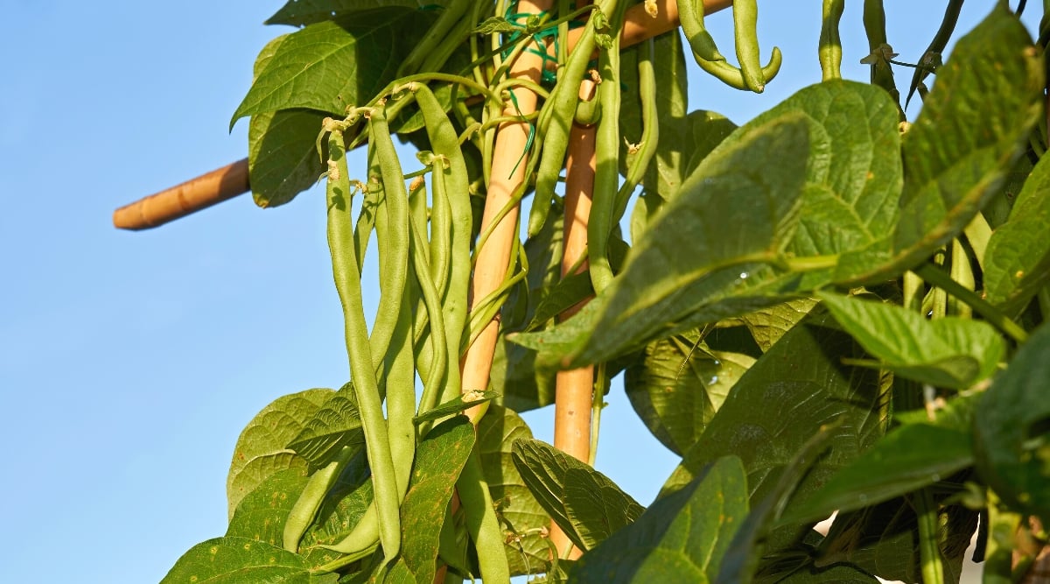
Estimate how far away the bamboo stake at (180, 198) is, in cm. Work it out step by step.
Edge pixels: (113, 225), (249, 173)
Real size ≈ 8.8 cm
Size in pixels = √((249 - 113)² + (225 - 173)²) = 146 px
Focal length ≈ 2680 px
Depth = focal length × real size / size in pixels = 2680 × 8.8 / 146 = 161.5 cm
